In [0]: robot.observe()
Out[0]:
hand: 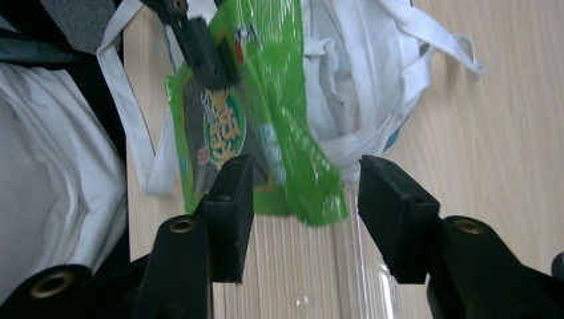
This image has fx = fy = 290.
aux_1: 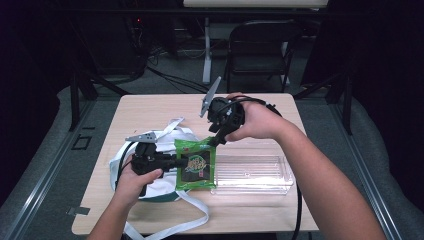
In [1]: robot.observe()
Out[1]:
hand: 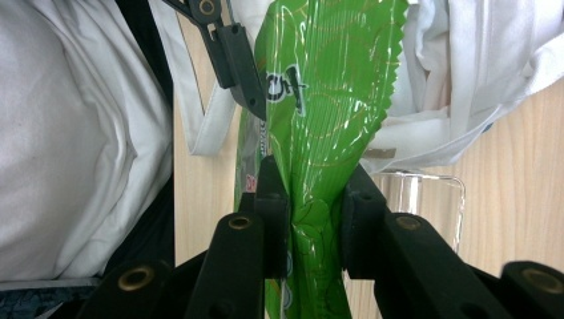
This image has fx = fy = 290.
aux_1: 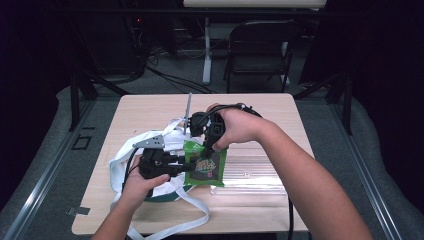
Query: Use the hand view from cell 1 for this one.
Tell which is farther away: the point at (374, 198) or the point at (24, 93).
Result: The point at (24, 93).
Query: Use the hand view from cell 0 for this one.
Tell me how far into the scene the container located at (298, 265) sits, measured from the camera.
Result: About 0.331 m.
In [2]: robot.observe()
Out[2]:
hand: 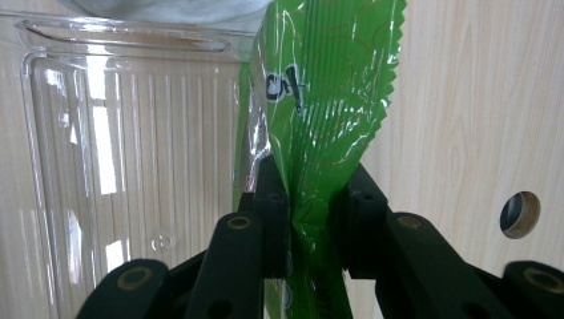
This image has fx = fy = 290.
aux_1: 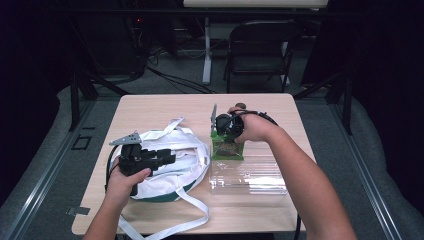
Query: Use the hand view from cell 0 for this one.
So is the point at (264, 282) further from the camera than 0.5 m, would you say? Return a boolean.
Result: False
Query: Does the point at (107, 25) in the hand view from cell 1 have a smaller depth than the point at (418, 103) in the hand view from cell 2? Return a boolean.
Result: False
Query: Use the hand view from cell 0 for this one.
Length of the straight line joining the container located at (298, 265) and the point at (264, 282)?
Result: About 0.044 m.
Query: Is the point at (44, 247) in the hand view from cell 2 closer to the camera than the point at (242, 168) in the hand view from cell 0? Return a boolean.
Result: False
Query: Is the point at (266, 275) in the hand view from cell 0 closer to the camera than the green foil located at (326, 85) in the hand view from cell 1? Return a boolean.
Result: False
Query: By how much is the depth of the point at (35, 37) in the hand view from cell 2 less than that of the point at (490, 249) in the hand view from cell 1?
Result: 0.130 m.
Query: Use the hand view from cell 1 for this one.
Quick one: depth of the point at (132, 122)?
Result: About 0.338 m.
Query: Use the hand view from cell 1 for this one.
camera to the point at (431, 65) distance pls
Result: About 0.264 m.
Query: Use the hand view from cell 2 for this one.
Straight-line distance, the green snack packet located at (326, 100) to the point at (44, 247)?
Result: About 0.224 m.
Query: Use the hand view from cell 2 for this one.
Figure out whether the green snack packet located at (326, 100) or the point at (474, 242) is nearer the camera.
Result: The green snack packet located at (326, 100).
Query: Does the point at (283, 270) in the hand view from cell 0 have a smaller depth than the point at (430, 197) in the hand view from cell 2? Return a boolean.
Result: False
